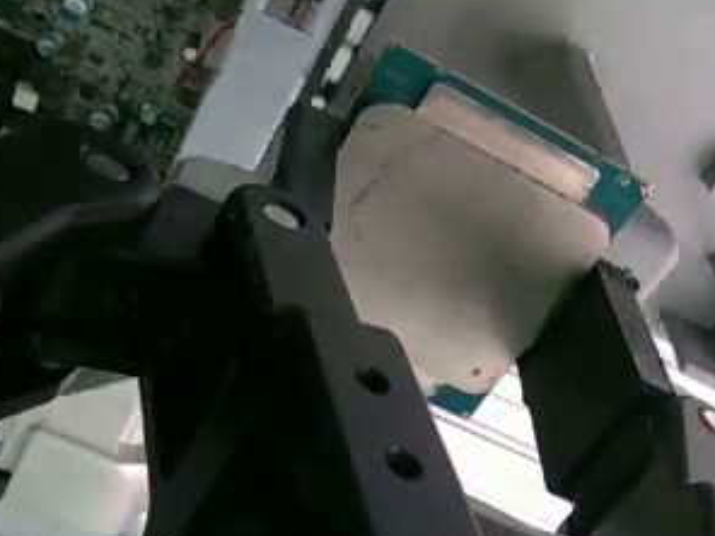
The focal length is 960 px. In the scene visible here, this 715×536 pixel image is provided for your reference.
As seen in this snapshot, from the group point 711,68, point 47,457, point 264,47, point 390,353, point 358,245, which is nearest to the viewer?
point 390,353

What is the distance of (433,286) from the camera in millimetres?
151

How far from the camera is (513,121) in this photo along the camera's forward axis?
0.140 meters

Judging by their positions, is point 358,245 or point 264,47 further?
point 264,47

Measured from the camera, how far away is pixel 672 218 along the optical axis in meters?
0.389

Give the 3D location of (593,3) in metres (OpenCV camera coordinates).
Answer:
(0.086, -0.096, 0.345)

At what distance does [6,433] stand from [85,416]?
23 millimetres

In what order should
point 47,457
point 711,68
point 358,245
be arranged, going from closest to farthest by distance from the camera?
point 358,245 < point 47,457 < point 711,68

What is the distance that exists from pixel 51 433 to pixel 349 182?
0.486 ft

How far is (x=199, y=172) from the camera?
12.7 centimetres

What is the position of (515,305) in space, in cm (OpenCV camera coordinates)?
(2.5, 0.6, 15.2)

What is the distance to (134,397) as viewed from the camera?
249 mm

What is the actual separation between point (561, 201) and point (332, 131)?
0.036m

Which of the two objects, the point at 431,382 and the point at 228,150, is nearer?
the point at 431,382

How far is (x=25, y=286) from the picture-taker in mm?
99

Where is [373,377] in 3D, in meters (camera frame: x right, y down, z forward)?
(0.002, 0.010, 0.090)

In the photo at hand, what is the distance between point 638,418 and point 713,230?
0.939 ft

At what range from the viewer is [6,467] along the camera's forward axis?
0.260 m

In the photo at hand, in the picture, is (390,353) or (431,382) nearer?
(390,353)

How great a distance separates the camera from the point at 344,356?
0.293 ft

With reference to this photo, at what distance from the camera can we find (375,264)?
149 millimetres

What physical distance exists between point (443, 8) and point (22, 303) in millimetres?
276
